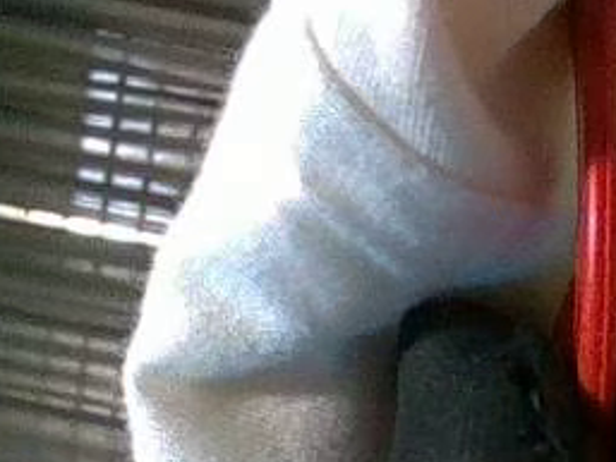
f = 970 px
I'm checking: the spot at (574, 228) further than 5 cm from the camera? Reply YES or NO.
YES

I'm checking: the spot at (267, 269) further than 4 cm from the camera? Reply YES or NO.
YES

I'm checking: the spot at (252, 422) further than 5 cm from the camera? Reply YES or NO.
YES

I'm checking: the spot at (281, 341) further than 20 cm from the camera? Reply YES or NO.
NO

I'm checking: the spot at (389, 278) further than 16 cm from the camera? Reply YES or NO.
NO

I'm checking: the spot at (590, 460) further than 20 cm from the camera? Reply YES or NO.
NO

